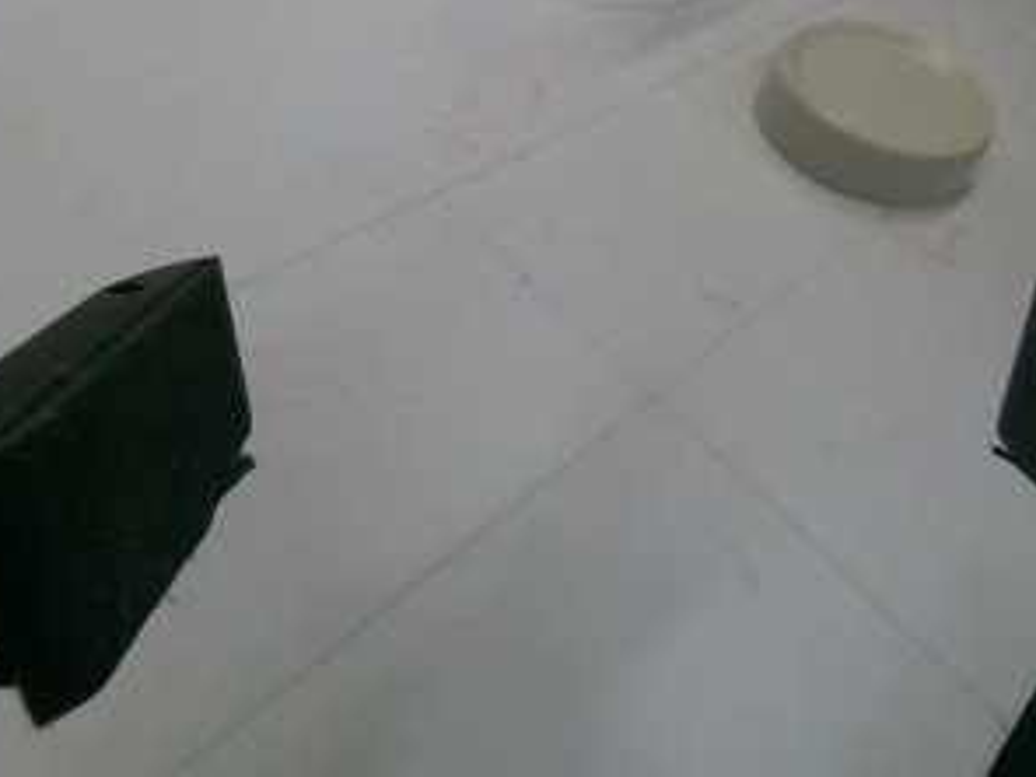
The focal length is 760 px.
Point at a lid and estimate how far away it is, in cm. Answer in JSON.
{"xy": [876, 106], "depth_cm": 26.2}
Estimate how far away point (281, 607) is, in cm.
15.4
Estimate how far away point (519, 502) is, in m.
0.176
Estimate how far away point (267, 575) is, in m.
0.157
